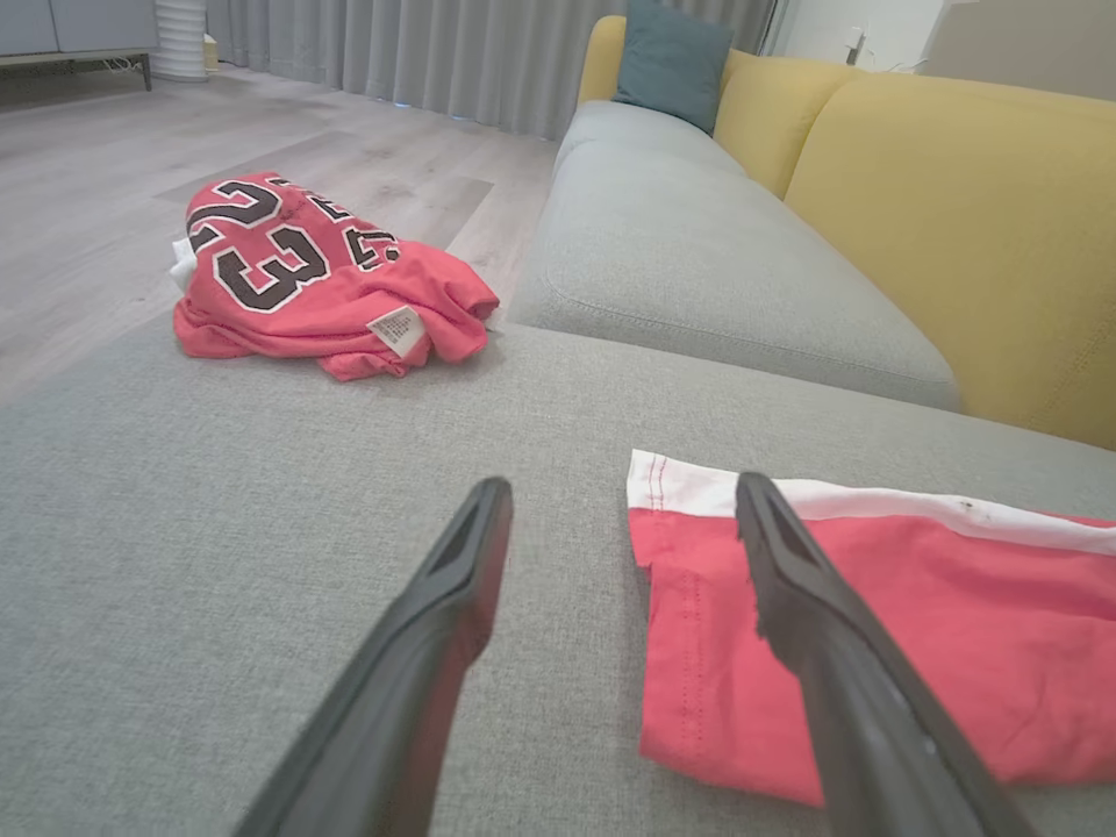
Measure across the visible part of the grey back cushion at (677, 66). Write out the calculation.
Actual size: about 43.7 cm
Opposite edges: (623, 55), (721, 75)
Size in the image = sqrt((721 - 623)^2 + (75 - 55)^2) = 100 px
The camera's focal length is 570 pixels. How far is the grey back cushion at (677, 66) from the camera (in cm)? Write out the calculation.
Distance from the camera = focal length * actual size / size in the image = 570 * 43.7 / 100 = 249.1 cm
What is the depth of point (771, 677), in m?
0.200
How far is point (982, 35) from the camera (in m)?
1.352
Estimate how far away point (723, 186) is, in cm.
120.5
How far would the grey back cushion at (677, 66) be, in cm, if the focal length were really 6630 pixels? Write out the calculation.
Distance from the camera = focal length * actual size / size in the image = 6630 * 43.7 / 100 = 2897.3 cm
